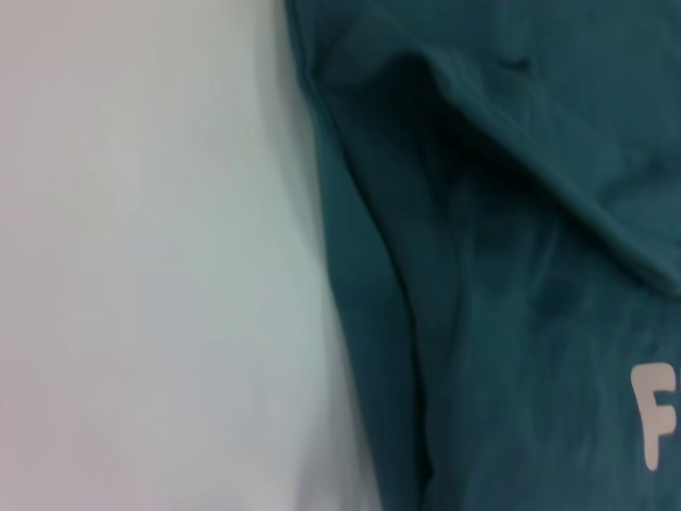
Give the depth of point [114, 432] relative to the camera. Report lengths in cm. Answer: 18.3 centimetres.
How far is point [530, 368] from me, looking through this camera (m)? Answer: 0.264 metres.
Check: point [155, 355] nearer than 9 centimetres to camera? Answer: No.
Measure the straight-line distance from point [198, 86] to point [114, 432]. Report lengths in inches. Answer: 4.5 inches.
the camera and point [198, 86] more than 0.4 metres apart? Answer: No.
